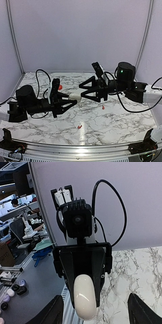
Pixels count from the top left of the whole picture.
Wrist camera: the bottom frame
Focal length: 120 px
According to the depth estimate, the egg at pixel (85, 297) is 0.111 metres from the camera.
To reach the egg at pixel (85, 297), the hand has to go left.
